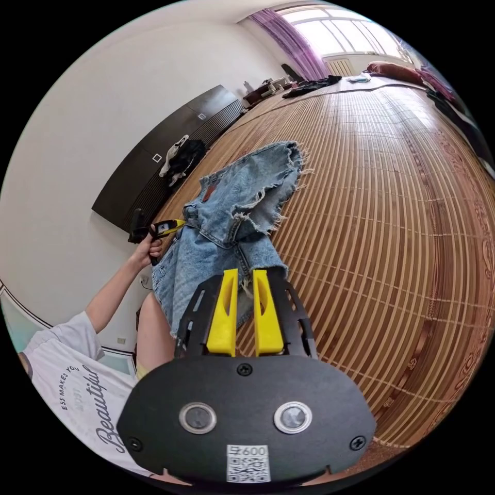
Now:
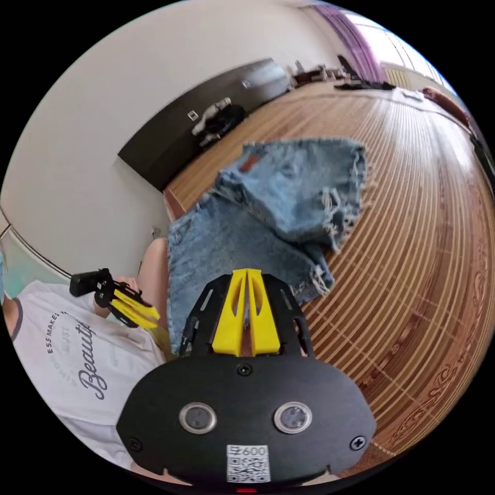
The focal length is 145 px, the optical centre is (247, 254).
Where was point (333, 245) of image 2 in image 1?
moved
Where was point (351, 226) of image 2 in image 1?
moved
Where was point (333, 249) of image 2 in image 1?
moved
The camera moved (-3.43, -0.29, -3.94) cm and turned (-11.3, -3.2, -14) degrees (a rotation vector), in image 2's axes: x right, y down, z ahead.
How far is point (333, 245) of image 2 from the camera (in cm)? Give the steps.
Same point in image 1: it moved, so can't triangulate
Estimated depth ~ 23.3 cm
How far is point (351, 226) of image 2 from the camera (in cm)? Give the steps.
Same point in image 1: it moved, so can't triangulate
Estimated depth ~ 23.2 cm
